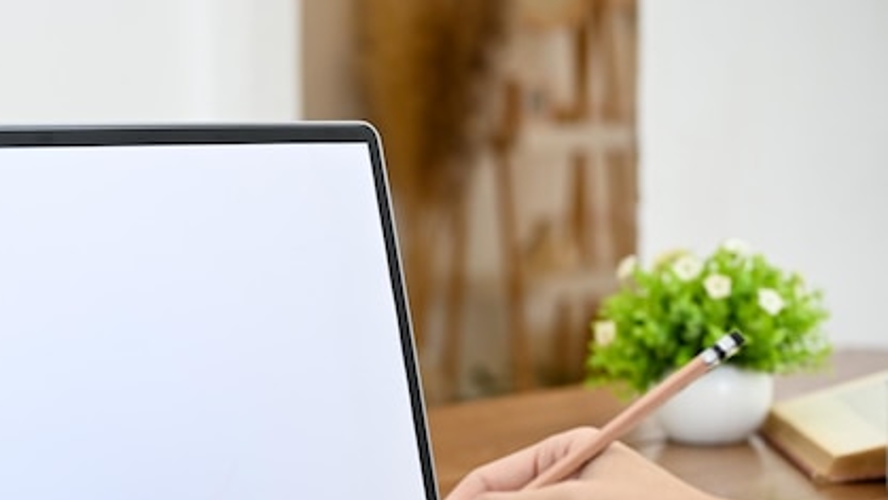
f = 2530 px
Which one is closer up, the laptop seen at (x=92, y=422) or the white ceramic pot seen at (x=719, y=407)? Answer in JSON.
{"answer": "laptop"}
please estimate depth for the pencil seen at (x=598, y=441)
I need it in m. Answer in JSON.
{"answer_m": 1.022}
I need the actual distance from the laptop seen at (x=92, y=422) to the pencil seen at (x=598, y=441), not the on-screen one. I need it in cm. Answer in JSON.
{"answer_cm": 21.1}
